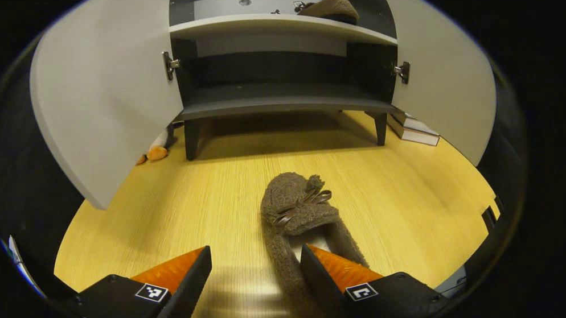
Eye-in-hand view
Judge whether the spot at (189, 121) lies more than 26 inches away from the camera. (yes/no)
no

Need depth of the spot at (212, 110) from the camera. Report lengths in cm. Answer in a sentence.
The spot at (212, 110) lies at roughly 27.4 centimeters from the camera.

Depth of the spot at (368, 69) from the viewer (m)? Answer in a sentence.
The range from the camera to the spot at (368, 69) is 0.397 meters.

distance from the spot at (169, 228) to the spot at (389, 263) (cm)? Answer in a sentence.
From the spot at (169, 228) to the spot at (389, 263) it is 31.8 centimeters.

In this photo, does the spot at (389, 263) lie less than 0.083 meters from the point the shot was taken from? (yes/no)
no

